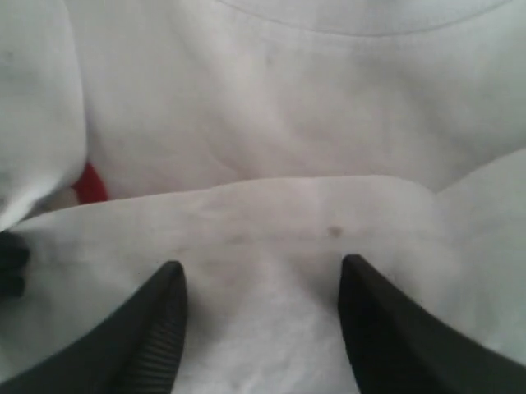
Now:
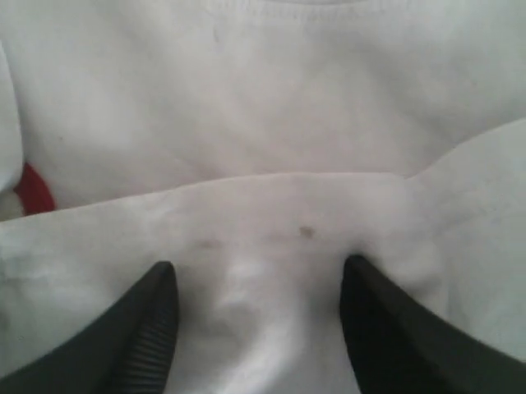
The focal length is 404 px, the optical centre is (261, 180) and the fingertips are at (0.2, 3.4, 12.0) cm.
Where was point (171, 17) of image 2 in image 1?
[228, 40]
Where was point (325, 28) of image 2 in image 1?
[368, 56]
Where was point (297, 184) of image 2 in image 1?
[327, 187]
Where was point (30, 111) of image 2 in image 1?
[94, 113]
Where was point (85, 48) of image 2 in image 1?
[147, 60]
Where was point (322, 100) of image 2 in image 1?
[360, 117]
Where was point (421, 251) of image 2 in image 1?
[444, 256]
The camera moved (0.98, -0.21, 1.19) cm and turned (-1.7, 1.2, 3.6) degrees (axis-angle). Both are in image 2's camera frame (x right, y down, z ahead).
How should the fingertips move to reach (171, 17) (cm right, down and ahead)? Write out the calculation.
In image 1: (228, 40)
Lens distortion: small
Without the rotation = (228, 40) rotated by (1.7, -1.2, -3.6) degrees = (210, 29)
Disparity in x = 210 - 171 = 39 px
Pixels from centre = 210 - 261 = -51 px
Depth = (focal length * move right - pixels from centre * move ahead) / disparity = (404 * 0.98 - (-51) * 1.19) / 39 = (395.92 - (-60.69)) / 39 = 456.61 / 39 = 11.7 cm
Right of the camera = (x - centre x) * depth / focal length = (171 - 261) * 11.7 / 404 = -2.6 cm
Down from the camera = (y - centre y) * depth / focal length = (17 - 180) * 11.7 / 404 = -4.7 cm
Offset = (right, down, depth) - fingertips = (-2.6, -4.7, 11.7) - (0.2, 3.4, 12.0) = (-2.8, -8.1, -0.3) cm
Would closing now pinch that exact spot? no
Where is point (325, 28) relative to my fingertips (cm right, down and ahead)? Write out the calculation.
In image 1: (368, 56)
Lens distortion: small
Without the rotation = (368, 56) rotated by (1.7, -1.2, -3.6) degrees = (352, 37)
Disparity in x = 352 - 325 = 27 px
Pixels from centre = 352 - 261 = 91 px
Depth = (focal length * move right - pixels from centre * move ahead) / disparity = (404 * 0.98 - 91 * 1.19) / 27 = (395.92 - 108.29) / 27 = 287.63 / 27 = 10.7 cm
Right of the camera = (x - centre x) * depth / focal length = (325 - 261) * 10.7 / 404 = 1.7 cm
Down from the camera = (y - centre y) * depth / focal length = (28 - 180) * 10.7 / 404 = -4.0 cm
Offset = (right, down, depth) - fingertips = (1.7, -4.0, 10.7) - (0.2, 3.4, 12.0) = (1.5, -7.4, -1.3) cm
Would closing now pinch that exact spot? no
